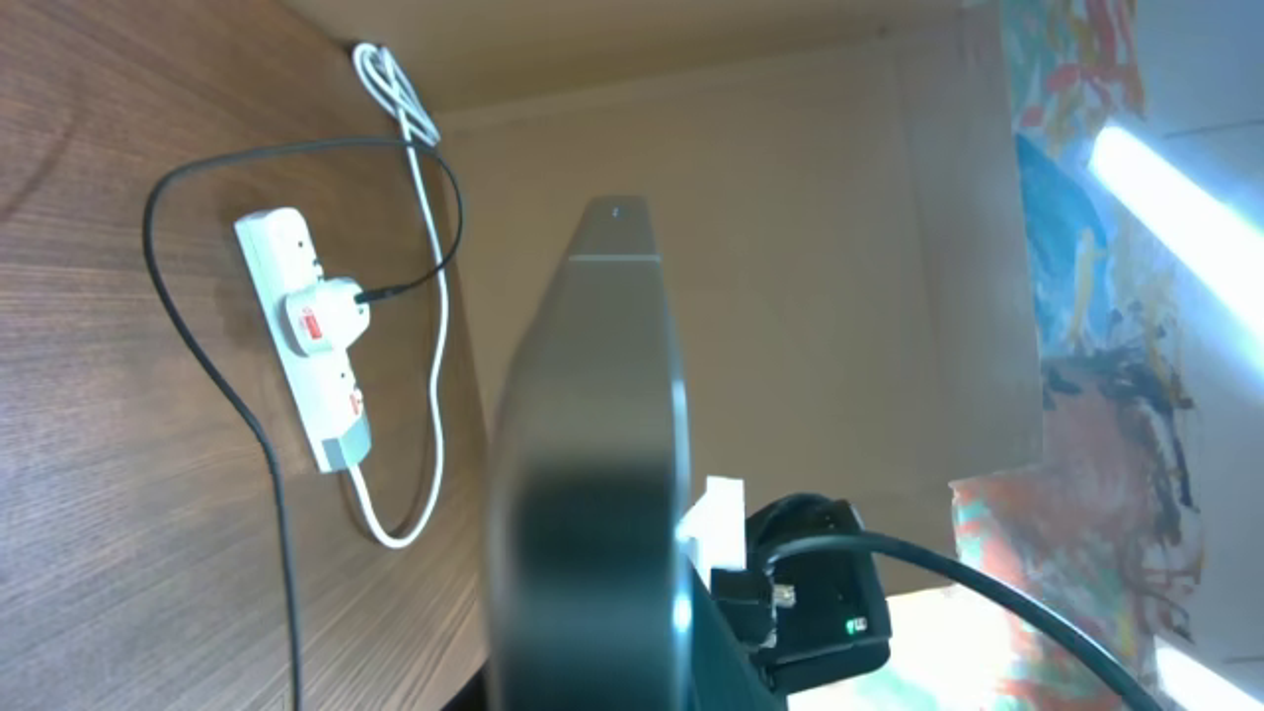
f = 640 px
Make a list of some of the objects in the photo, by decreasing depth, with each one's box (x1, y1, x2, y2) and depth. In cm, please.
1. colorful painting: [954, 0, 1203, 709]; 231.9 cm
2. fluorescent tube light: [1088, 124, 1264, 338]; 213.2 cm
3. white power plug: [284, 276, 369, 356]; 45.6 cm
4. white power strip: [235, 207, 371, 472]; 45.5 cm

